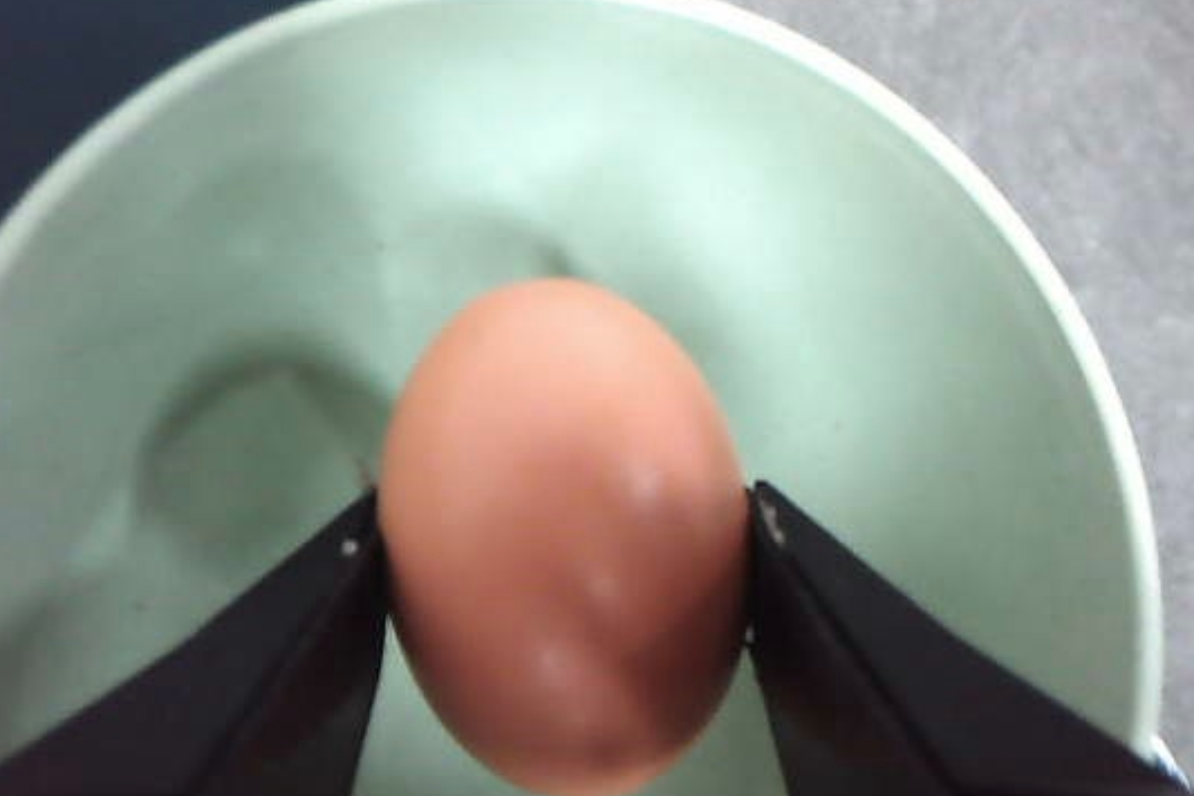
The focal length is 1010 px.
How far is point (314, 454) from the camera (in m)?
0.159
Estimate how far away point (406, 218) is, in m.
0.152
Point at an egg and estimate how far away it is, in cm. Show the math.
Position in the image: (565, 498)
Endpoints: (386, 539), (747, 539)
Size in the image = 747 - 386 = 361 px
Physical size ≈ 3.8 cm
Depth = focal length * physical size / size in the image = 1010 * 3.8 / 361 = 10.6 cm
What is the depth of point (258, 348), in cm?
15.3
